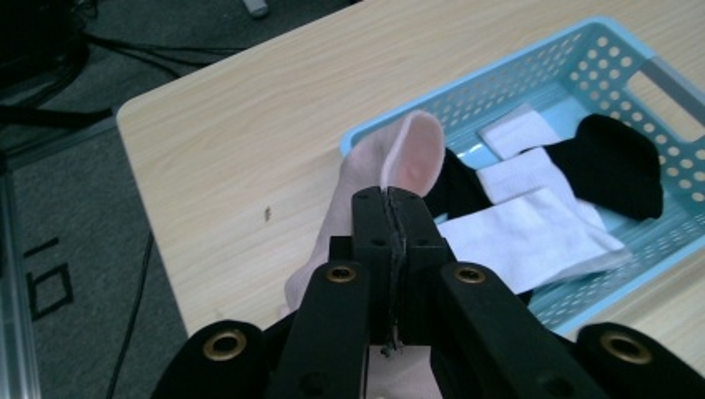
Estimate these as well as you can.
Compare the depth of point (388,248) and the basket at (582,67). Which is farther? the basket at (582,67)
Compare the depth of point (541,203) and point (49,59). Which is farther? point (49,59)
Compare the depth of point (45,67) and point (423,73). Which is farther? point (45,67)
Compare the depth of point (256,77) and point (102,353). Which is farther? point (102,353)
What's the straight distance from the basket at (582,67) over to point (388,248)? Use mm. roughly 408 mm
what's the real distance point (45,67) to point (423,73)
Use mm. roughly 1365 mm
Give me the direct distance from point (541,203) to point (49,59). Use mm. roughly 1513 mm
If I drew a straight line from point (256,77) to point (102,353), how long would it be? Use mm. roughly 902 mm
